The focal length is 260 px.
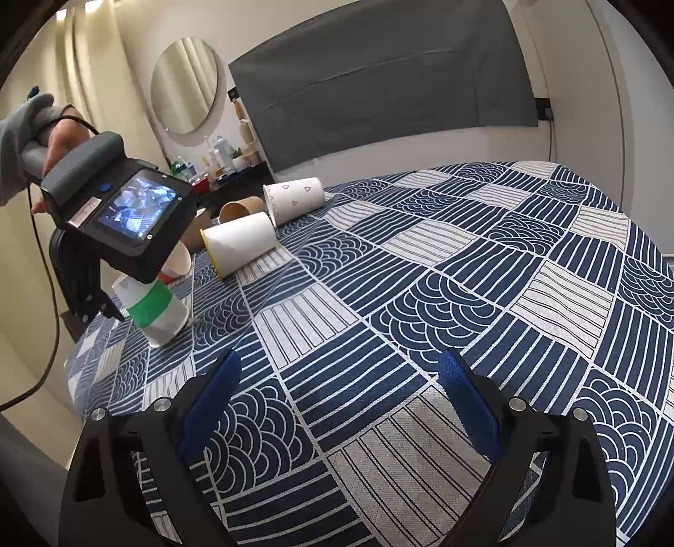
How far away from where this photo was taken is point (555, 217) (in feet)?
0.678

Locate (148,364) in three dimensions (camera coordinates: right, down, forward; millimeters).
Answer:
(-217, 98, 232)

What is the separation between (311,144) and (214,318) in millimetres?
944

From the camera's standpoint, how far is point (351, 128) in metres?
0.882

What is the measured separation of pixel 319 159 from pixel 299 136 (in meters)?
0.137

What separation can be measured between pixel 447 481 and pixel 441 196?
337 mm

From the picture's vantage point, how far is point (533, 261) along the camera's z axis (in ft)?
0.568

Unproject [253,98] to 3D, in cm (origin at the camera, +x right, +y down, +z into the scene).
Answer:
(-36.9, -81.3, 90.9)

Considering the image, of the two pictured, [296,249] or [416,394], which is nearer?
[416,394]

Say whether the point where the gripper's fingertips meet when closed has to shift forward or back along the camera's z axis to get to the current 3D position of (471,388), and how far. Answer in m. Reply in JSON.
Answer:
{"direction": "back", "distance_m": 0.052}

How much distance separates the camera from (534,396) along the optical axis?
0.098 m

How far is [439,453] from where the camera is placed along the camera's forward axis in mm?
98

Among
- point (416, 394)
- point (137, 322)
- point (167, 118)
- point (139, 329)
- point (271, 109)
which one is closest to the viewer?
point (416, 394)

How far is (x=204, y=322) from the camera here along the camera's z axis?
0.861 ft

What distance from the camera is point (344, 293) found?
225 mm

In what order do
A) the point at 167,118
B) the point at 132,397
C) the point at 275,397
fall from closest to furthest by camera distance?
the point at 275,397
the point at 132,397
the point at 167,118

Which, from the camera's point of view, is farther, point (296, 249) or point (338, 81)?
point (338, 81)

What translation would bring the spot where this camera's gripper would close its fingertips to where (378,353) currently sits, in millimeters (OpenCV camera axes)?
(27, 11, 34)

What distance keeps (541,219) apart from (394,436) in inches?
10.37

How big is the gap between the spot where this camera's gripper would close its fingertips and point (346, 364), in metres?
0.041

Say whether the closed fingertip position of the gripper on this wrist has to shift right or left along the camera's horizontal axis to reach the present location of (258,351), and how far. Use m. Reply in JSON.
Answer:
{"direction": "left", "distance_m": 0.065}

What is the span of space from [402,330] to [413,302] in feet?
0.092

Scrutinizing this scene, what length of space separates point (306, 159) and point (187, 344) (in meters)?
0.993

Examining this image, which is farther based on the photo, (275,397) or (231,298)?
(231,298)

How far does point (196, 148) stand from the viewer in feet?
3.729

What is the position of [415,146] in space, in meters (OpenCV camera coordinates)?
(0.297, -0.501, 0.848)

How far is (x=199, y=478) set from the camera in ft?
0.374
